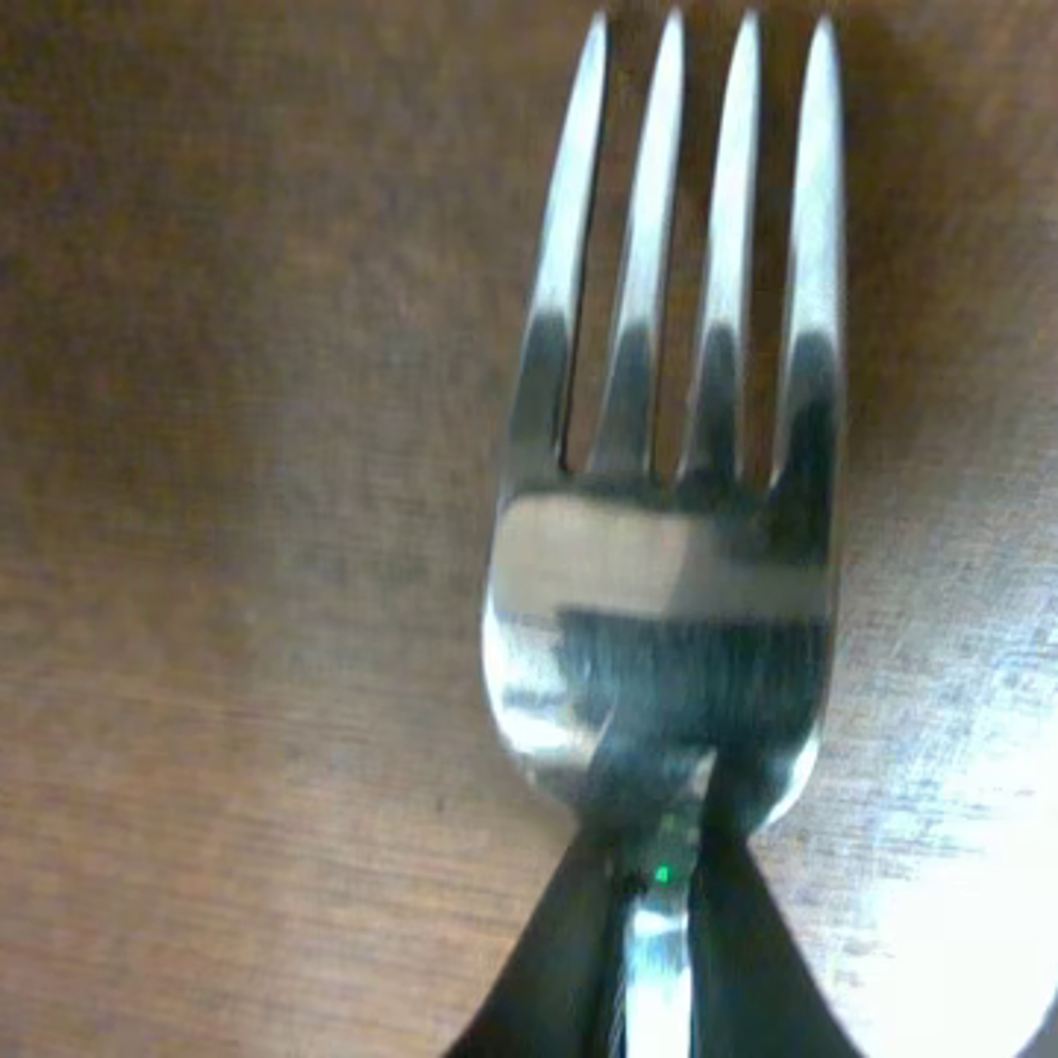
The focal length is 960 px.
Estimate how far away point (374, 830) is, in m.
0.105
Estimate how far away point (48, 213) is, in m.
0.088
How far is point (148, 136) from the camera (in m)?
0.084
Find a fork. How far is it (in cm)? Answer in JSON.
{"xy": [665, 577], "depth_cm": 7.7}
